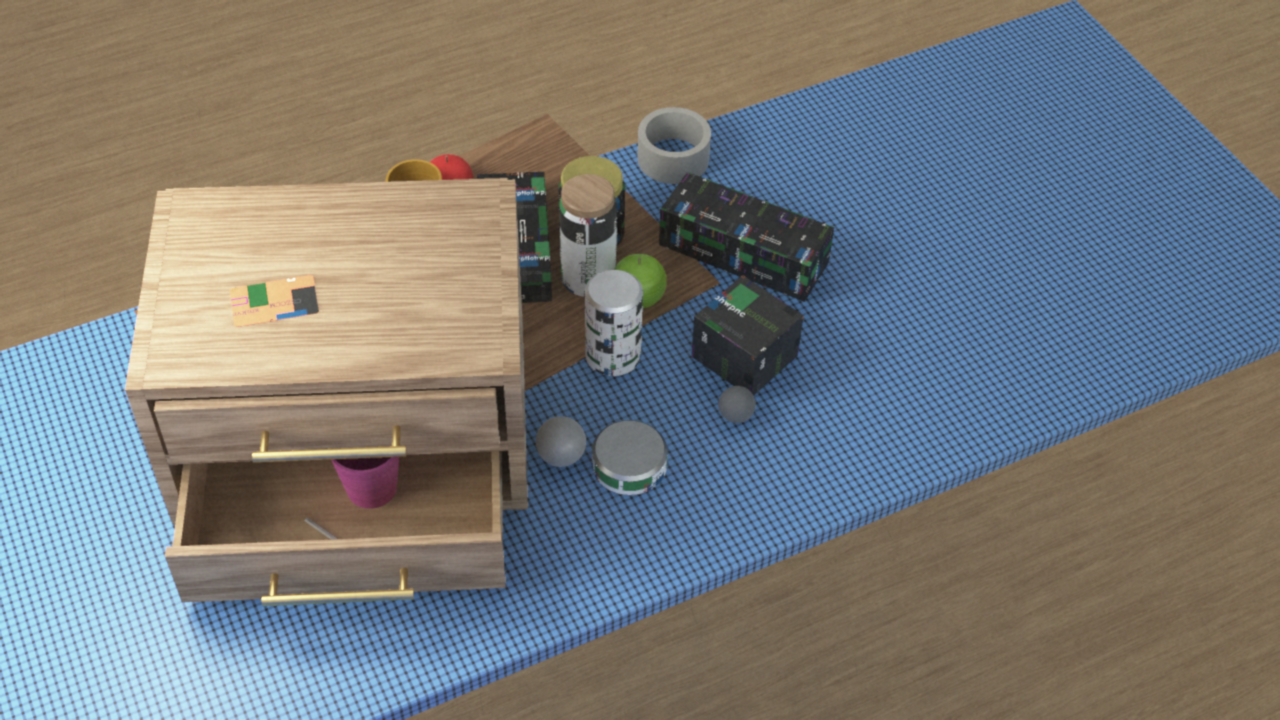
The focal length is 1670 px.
Which is the far one, the ball at pixel <560, 441> or the surface at <651, 169>?
=> The surface at <651, 169>
If I drew a straight line from the can at pixel <629, 457> to the jar at pixel <587, 230>, how long would it be?
=> 0.28m
depth from camera for the surface at <211, 370>
=> 1.67m
Depth of the jar at pixel <587, 230> from the viewer?
=> 1.96m
The surface at <614, 355> or the surface at <760, 97>: which one is nearer the camera?
=> The surface at <614, 355>
Relative to the camera, is the surface at <624, 214> farther off than the surface at <293, 102>?
=> No
Any idea how far the ball at pixel <560, 441> is from the surface at <293, 102>?
=> 1.99m
Find the distance between the surface at <798, 226> and the surface at <651, 169>.
=> 0.24m
